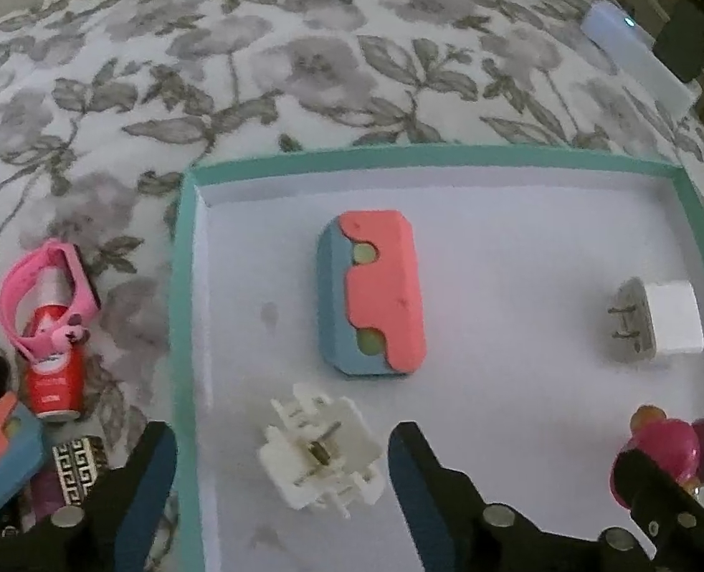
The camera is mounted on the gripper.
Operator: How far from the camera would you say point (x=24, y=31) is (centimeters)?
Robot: 27.6cm.
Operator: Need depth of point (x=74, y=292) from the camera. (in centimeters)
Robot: 18.3cm.
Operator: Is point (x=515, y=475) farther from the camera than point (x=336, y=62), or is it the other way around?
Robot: Point (x=336, y=62).
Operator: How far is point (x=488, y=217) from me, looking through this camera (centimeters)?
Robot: 21.7cm.
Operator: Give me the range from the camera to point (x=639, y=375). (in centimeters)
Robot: 19.4cm.
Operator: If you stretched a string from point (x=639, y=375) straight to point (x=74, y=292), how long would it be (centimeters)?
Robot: 29.1cm.
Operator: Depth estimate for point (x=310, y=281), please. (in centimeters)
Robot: 19.8cm.
